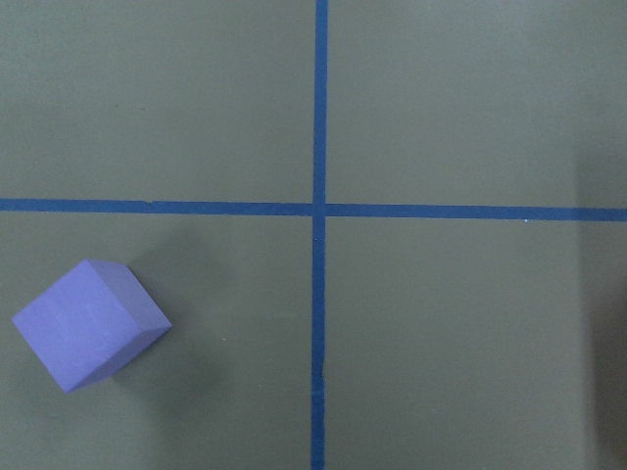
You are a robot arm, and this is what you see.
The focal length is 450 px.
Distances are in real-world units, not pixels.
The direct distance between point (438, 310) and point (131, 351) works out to 22 centimetres.
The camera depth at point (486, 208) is 35 centimetres.
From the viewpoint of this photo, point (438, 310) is 34 centimetres away.
